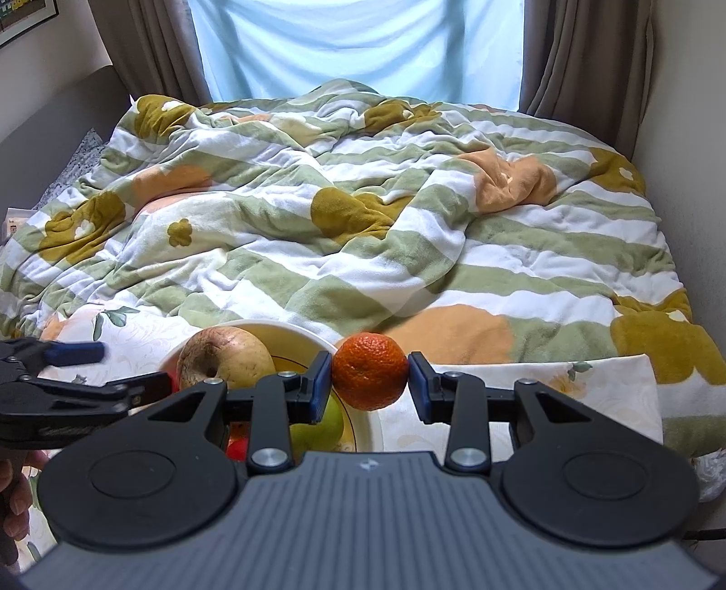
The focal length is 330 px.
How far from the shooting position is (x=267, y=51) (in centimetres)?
113.0

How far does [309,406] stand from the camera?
9.4 centimetres

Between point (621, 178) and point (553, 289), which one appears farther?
point (621, 178)

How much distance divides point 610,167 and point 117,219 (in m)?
1.361

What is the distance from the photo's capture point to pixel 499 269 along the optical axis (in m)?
0.550

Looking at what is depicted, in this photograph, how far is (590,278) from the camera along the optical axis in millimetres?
495

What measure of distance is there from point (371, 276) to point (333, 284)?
2.11 inches

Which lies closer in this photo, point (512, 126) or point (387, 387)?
point (387, 387)

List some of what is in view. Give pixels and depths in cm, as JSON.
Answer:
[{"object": "tangerine", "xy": [370, 371], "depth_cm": 12.3}, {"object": "worktop", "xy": [605, 397], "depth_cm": 21.2}, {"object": "bowl", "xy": [363, 427], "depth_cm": 20.2}]

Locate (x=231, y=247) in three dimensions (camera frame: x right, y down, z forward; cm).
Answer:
(-27.1, -6.2, 63.9)

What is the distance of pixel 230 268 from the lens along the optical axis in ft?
1.975

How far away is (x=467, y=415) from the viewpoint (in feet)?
0.240

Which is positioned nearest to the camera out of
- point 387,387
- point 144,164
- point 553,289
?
point 387,387

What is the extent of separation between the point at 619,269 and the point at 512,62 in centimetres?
94.0

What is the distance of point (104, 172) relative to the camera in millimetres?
795

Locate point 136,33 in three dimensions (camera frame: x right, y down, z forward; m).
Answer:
(-0.952, -1.012, 0.864)

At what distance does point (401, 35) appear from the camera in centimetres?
101.3

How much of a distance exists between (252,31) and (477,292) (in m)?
1.345
